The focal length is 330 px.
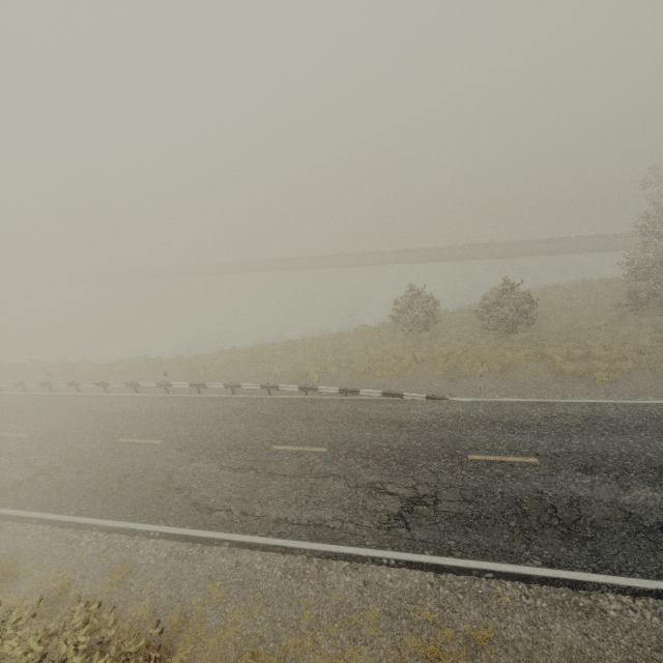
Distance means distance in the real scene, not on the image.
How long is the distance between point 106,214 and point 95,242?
20.8 feet

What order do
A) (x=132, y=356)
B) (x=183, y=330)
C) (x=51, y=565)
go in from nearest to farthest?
(x=51, y=565), (x=132, y=356), (x=183, y=330)

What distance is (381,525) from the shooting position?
990 cm

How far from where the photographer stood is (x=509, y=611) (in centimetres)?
783

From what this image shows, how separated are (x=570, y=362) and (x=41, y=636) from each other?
21.1 metres

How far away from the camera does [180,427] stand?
1525cm

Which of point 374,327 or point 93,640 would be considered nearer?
point 93,640

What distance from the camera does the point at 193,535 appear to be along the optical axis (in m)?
10.4

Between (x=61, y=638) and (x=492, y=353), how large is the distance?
1913 cm

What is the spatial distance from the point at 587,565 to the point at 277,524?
8.41m

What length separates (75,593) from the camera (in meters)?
9.21

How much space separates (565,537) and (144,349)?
27490 millimetres

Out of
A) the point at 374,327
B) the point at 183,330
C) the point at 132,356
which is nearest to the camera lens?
the point at 374,327

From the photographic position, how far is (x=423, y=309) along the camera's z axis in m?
21.2

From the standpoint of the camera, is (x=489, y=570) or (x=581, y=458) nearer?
(x=489, y=570)

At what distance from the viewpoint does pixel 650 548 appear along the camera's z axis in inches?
335

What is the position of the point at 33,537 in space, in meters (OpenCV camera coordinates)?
(-10.00, 6.91, 11.13)

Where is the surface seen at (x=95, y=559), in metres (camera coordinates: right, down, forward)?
(-7.15, 6.93, 10.05)

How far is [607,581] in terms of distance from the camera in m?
8.02
